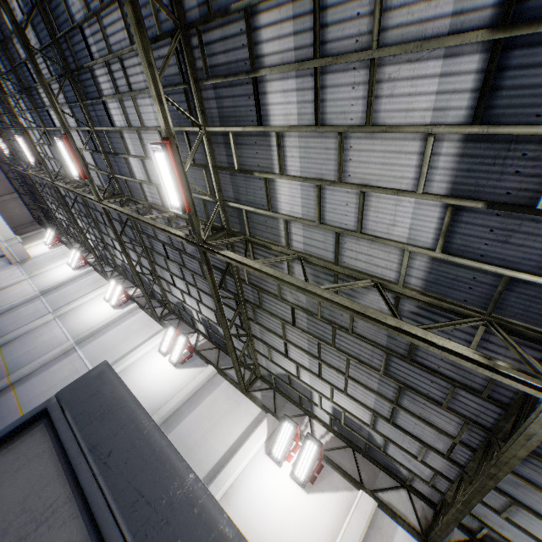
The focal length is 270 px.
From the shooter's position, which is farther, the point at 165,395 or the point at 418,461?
the point at 165,395

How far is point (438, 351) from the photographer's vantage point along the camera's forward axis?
13.8 feet

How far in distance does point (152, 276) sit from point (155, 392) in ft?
22.2

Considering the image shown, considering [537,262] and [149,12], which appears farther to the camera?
[149,12]

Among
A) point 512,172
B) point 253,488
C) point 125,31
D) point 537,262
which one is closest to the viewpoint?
point 512,172

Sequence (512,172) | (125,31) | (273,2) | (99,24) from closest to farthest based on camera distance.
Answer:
(512,172) < (273,2) < (125,31) < (99,24)

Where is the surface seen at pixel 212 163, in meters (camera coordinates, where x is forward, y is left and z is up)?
(7.25, 1.55, 2.89)

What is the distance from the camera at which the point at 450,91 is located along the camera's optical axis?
11.5ft

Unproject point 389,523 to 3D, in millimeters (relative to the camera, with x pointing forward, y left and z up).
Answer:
(8125, -3567, -7579)

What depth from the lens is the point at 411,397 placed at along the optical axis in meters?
6.80

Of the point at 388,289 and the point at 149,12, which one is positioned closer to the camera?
the point at 388,289

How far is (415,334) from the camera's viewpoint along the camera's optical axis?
4336mm

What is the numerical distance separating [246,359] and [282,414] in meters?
2.94

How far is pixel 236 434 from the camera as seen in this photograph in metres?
10.7

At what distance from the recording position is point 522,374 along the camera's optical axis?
3645 millimetres

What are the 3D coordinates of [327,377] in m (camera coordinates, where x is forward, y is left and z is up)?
(8.95, -1.86, -3.51)

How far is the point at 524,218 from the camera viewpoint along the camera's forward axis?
3646 mm

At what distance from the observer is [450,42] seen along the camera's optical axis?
10.6 feet

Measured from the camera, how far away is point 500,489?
6.34m

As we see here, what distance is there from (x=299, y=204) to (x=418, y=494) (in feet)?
32.2

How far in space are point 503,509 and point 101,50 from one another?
16.6 metres

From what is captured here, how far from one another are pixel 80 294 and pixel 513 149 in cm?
2395

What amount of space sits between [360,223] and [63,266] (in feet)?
89.2
